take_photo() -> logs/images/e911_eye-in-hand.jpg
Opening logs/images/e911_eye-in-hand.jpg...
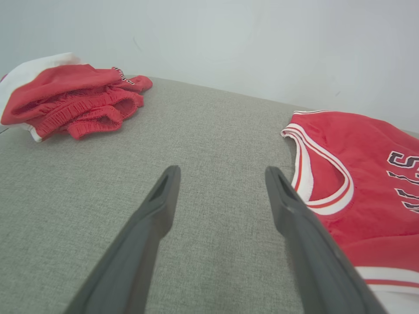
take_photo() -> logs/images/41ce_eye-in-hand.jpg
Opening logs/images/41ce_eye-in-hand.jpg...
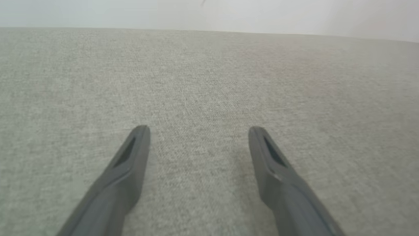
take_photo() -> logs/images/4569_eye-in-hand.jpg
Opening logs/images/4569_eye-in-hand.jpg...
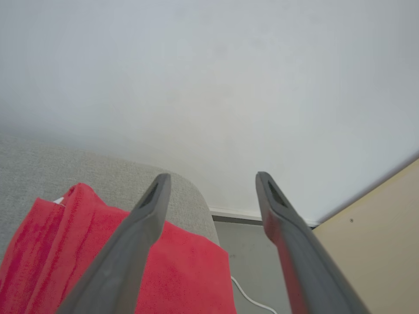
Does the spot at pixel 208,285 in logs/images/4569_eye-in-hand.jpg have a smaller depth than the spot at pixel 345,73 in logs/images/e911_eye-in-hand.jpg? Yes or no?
yes
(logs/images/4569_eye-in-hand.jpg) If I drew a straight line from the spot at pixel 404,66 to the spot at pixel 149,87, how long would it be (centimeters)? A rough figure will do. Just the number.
51
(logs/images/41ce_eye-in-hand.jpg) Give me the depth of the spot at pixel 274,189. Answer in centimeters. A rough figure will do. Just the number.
8
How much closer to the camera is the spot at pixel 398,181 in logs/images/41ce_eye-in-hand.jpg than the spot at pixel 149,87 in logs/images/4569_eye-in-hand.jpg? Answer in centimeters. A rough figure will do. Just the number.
26
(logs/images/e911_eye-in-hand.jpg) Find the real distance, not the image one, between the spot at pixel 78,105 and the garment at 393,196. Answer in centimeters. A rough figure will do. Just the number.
37
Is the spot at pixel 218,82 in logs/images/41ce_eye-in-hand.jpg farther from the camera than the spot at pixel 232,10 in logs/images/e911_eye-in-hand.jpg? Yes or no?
no
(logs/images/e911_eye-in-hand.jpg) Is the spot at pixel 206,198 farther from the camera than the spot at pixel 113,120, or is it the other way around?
spot at pixel 113,120
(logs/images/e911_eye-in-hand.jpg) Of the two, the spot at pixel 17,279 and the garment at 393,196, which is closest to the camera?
spot at pixel 17,279
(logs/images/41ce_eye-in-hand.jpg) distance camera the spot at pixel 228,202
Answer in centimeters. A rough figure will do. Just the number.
9
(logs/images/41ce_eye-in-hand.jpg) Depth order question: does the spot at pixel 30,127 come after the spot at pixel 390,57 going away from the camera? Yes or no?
no
